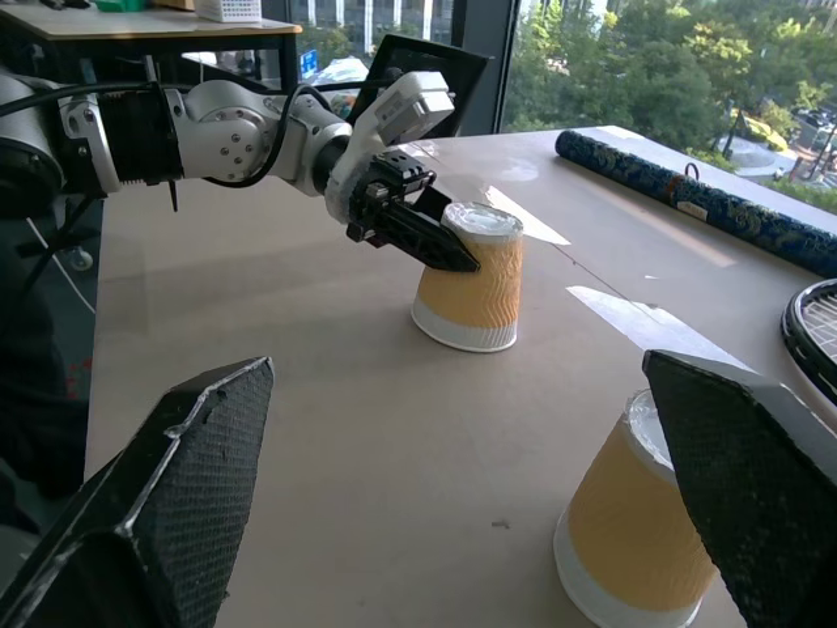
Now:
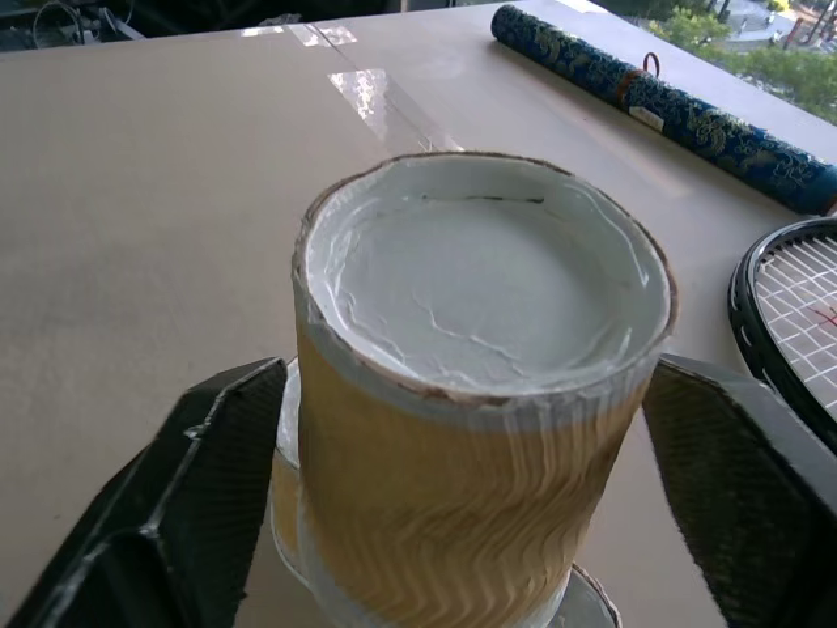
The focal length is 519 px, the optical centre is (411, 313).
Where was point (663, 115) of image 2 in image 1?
[707, 207]
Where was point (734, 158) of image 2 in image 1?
[769, 237]
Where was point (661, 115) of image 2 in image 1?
[704, 207]
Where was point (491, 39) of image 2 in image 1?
[554, 155]
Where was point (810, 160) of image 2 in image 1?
[832, 237]
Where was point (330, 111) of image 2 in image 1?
hidden
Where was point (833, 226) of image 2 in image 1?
out of view
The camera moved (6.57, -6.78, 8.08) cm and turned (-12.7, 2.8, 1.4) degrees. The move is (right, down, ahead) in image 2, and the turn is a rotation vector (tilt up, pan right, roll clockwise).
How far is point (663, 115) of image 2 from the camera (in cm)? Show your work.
Match in image 1: (707, 207)
Lens distortion: small
Corrected for the turn = (707, 207) rotated by (12.7, -2.8, -1.4) degrees = (690, 77)
Shift in y = 77 − 115 = -38 px
Pixels from centre = 77 − 313 = -236 px
Depth = (focal length × move down − pixels from centre × move ahead) ÷ shift = (519 × (-6.78) − (-236) × 8.08) ÷ (-38) = (-3518.82 − (-1906.88)) ÷ (-38) = -1611.94 ÷ (-38) = 42.4 cm
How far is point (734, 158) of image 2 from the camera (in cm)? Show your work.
Match in image 1: (769, 237)
Lens distortion: small
Corrected for the turn = (769, 237) rotated by (12.7, -2.8, -1.4) degrees = (749, 109)
Shift in y = 109 − 158 = -49 px
Pixels from centre = 109 − 313 = -204 px
Depth = (focal length × move down − pixels from centre × move ahead) ÷ shift = (519 × (-6.78) − (-204) × 8.08) ÷ (-49) = (-3518.82 − (-1648.32)) ÷ (-49) = -1870.5 ÷ (-49) = 38.2 cm
